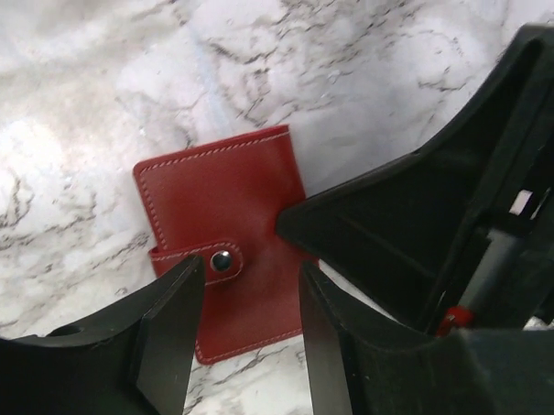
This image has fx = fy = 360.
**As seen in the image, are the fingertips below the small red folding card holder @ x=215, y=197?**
yes

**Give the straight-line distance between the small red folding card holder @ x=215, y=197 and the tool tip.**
39 mm

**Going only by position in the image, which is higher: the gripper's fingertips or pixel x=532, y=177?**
pixel x=532, y=177

